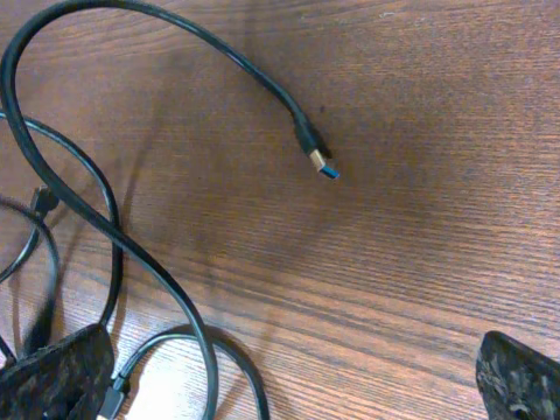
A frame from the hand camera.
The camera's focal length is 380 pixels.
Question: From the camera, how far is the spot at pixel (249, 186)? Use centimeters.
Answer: ~21.8 cm

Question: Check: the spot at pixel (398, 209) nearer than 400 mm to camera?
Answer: yes

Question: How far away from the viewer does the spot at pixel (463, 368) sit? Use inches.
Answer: ~6.1 in

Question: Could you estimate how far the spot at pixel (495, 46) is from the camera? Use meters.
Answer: ~0.166 m

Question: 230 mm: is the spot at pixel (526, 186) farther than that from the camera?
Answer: no

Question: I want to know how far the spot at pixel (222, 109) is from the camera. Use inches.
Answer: ~9.2 in

